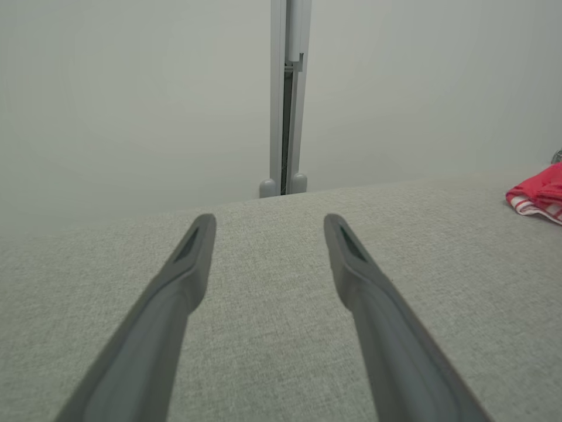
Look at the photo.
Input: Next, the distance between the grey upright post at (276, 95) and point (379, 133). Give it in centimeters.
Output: approx 28.5 centimetres
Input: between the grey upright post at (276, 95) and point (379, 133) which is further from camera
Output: The more distant is point (379, 133).
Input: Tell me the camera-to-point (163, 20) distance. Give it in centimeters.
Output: Around 47.4 centimetres.
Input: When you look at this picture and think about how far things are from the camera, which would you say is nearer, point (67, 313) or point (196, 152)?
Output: Point (67, 313), I think.
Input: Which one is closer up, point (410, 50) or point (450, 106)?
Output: Point (410, 50) is the nearer one.
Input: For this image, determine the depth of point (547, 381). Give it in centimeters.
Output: 13.8 centimetres, roughly.
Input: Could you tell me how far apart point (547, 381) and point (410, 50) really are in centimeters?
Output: It comes to 68.2 centimetres.
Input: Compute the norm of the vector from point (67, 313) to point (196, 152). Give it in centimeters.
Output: 45.6 centimetres or so.
